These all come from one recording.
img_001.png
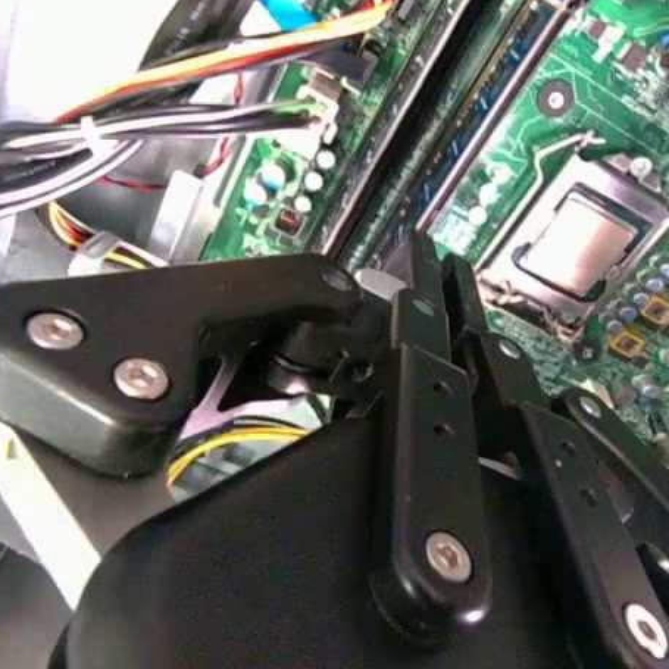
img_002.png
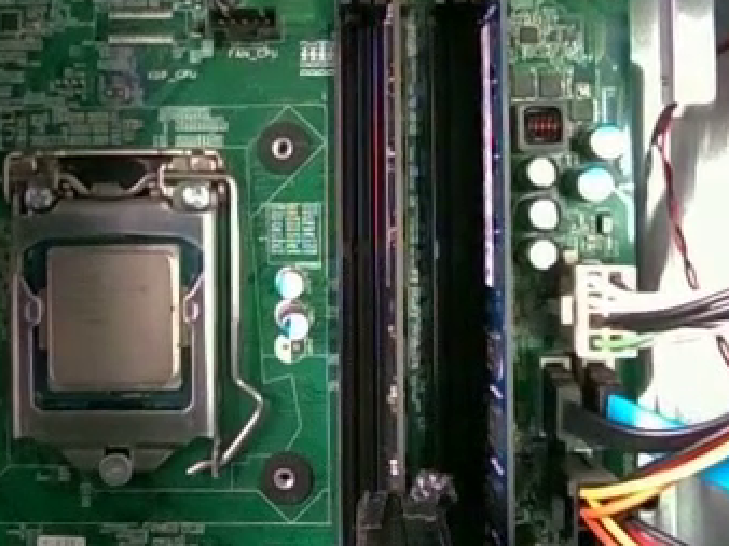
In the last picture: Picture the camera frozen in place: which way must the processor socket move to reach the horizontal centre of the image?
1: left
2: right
2
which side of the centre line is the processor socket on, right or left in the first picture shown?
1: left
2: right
2
